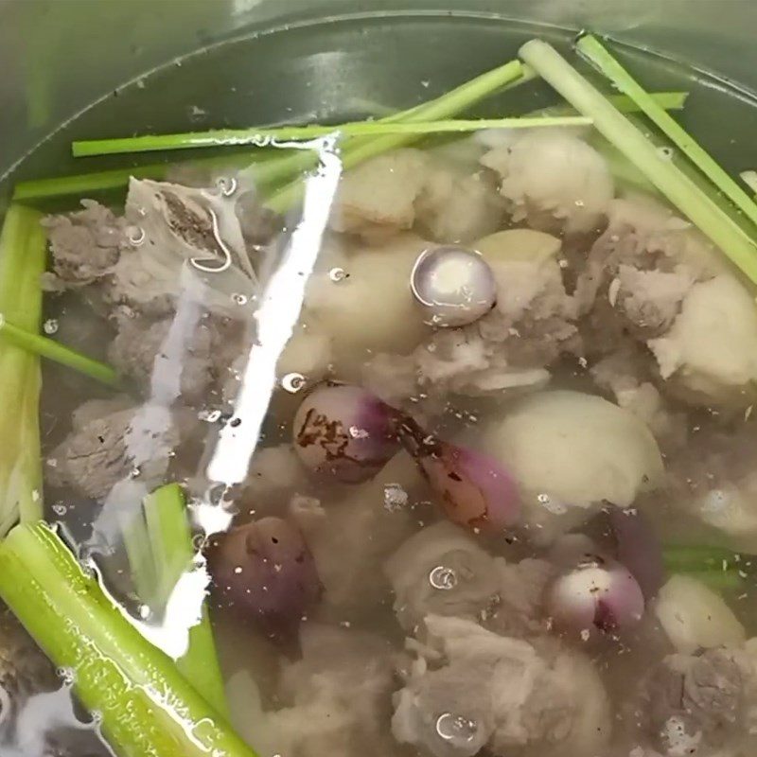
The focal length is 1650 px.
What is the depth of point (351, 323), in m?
0.544
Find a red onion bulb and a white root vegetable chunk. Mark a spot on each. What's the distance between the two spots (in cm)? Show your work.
Red onion bulb: pixel (464, 481), depth ≈ 50.9 cm
White root vegetable chunk: pixel (573, 453), depth ≈ 51.5 cm
Gap across the image ≈ 3.6 cm
Depth gap = 51.5 - 50.9 = 0.6 cm
Distance = sqrt(gap across the image^2 + depth gap^2) = sqrt(3.6^2 + 0.6^2) = 3.6 cm
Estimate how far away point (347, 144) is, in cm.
58.6
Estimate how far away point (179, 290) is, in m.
0.542
